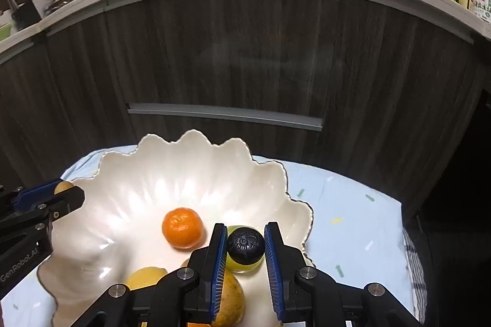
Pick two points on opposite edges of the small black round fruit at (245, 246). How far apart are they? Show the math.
Real size ≈ 2.0 cm
Opposite edges: (245, 226), (245, 265)
Apparent size = 265 − 226 = 39 px
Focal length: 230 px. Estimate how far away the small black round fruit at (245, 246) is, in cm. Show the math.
Depth = focal length × real size / apparent size = 230 × 2.0 / 39 = 11.8 cm
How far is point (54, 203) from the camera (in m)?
0.124
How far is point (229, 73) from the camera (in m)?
0.506
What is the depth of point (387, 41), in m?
0.354
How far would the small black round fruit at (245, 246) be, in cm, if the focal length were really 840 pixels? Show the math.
Depth = focal length × real size / apparent size = 840 × 2.0 / 39 = 43.1 cm
